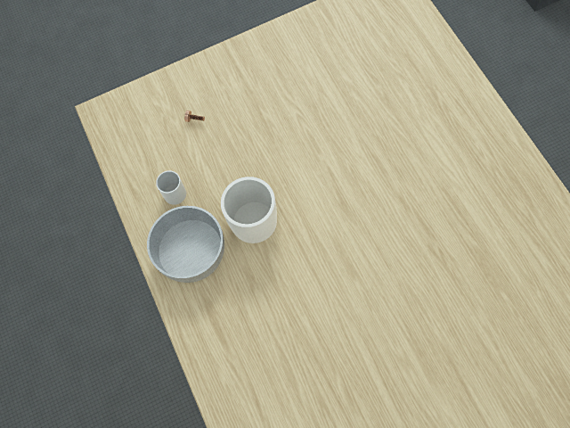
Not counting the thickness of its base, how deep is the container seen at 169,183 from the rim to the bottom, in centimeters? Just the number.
5
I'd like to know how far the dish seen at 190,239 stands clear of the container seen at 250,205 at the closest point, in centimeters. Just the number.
1
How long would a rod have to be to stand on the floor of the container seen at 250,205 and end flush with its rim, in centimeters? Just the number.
8
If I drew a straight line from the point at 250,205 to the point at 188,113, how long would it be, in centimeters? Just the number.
19
